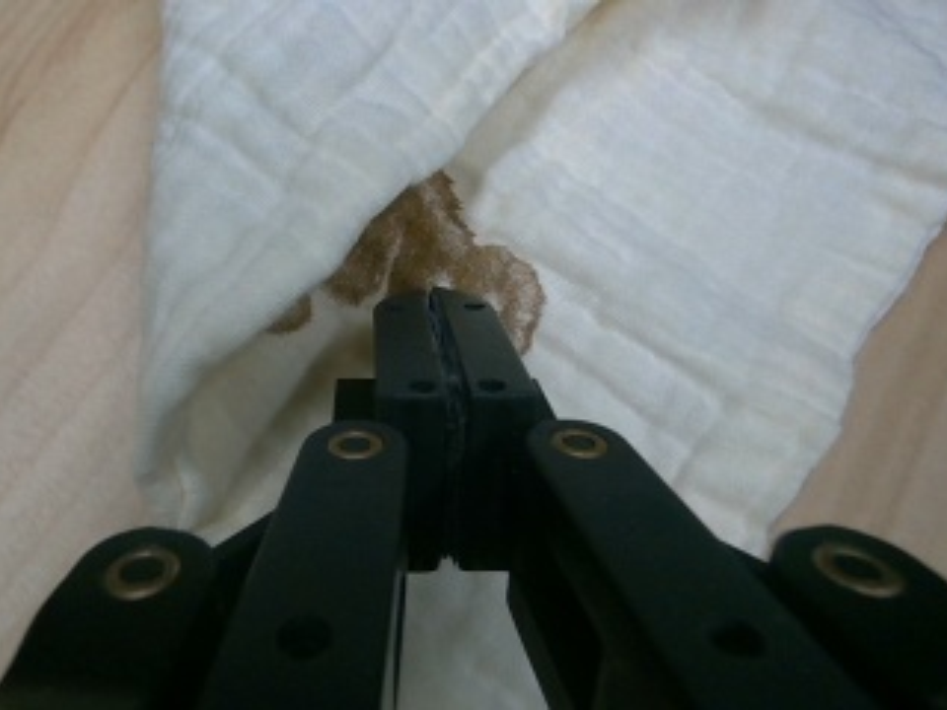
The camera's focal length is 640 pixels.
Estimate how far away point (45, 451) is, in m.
0.102
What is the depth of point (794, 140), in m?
0.139
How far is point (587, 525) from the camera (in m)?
0.061
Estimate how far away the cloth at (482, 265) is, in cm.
12.8
